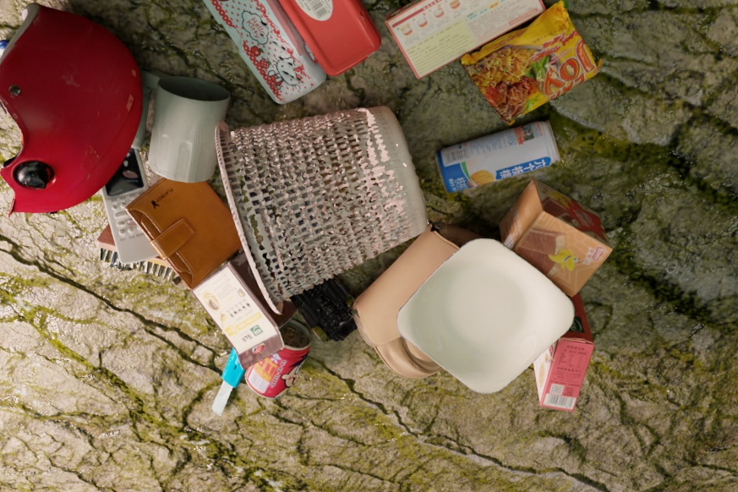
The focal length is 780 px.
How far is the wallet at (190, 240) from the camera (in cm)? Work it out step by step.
Opposite edges: (153, 184), (221, 265)
Real size ≈ 13.0 cm
Size in the image = √((221 − 153)² + (265 − 184)²) = 106 px
Depth = focal length × real size ÷ size in the image = 780 × 13.0 ÷ 106 = 95.7 cm
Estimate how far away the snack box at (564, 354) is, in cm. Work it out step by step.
Opposite edges: (580, 295), (544, 407)
Real size ≈ 14.6 cm
Size in the image = √((580 − 544)² + (407 − 295)²) = 118 px
Depth = focal length × real size ÷ size in the image = 780 × 14.6 ÷ 118 = 96.5 cm
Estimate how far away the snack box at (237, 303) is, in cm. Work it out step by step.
Opposite edges: (220, 266), (278, 351)
Real size ≈ 13.1 cm
Size in the image = √((278 − 220)² + (351 − 266)²) = 103 px
Depth = focal length × real size ÷ size in the image = 780 × 13.1 ÷ 103 = 99.2 cm
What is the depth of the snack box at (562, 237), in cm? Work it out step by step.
Opposite edges: (515, 201), (599, 267)
Real size ≈ 12.5 cm
Size in the image = √((599 − 515)² + (267 − 201)²) = 107 px
Depth = focal length × real size ÷ size in the image = 780 × 12.5 ÷ 107 = 91.1 cm
